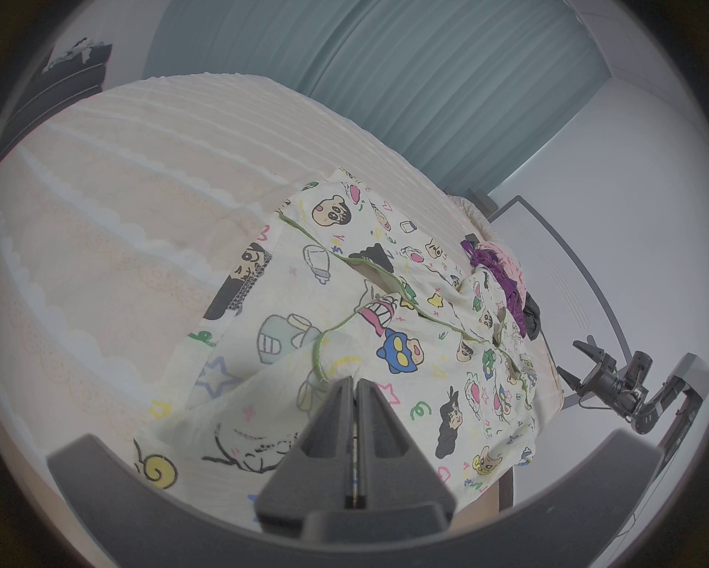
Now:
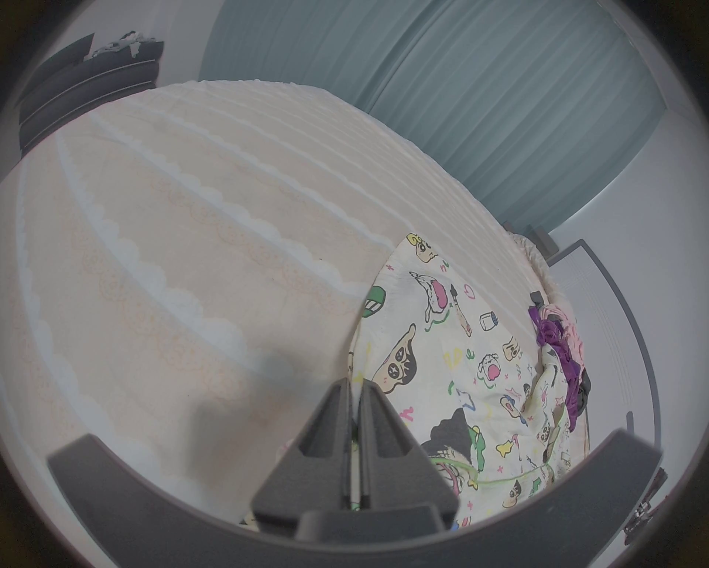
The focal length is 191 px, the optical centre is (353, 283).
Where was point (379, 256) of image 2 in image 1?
[314, 178]
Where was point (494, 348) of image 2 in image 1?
[416, 245]
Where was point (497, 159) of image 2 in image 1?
[432, 130]
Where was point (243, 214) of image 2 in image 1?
[225, 152]
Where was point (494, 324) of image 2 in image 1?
[413, 229]
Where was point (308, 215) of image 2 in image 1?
[265, 155]
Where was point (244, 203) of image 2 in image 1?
[224, 147]
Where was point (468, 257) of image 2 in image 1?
[393, 195]
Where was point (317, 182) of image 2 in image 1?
[269, 140]
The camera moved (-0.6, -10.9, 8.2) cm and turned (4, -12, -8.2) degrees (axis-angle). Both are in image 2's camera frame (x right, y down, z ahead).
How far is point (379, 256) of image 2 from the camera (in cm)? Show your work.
In image 1: (314, 178)
Lens distortion: too large to triangulate
Estimated depth: about 18.1 cm
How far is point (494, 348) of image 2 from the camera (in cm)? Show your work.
In image 1: (416, 245)
Lens distortion: too large to triangulate
Estimated depth: about 20.9 cm
